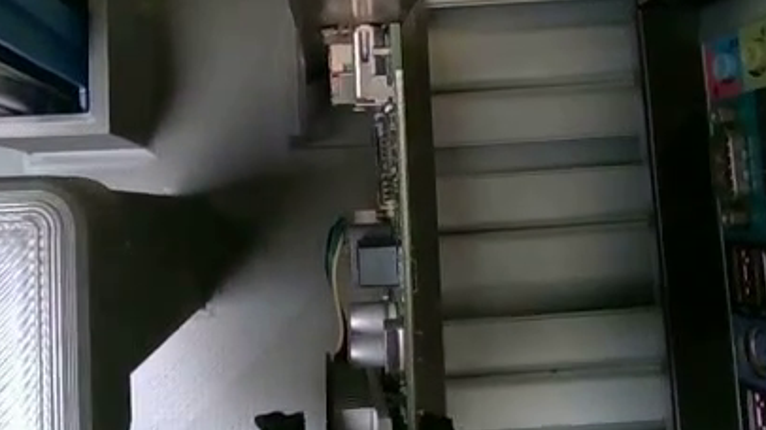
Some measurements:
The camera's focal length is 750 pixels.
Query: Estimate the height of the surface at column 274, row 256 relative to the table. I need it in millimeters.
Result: approximately 0 millimeters
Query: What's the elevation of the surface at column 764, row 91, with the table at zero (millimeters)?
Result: approximately 36 millimeters
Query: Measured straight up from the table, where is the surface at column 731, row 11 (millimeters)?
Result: approximately 29 millimeters
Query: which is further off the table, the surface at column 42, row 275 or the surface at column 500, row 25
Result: the surface at column 42, row 275
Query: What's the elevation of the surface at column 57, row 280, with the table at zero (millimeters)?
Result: approximately 141 millimeters
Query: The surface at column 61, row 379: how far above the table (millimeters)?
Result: approximately 141 millimeters
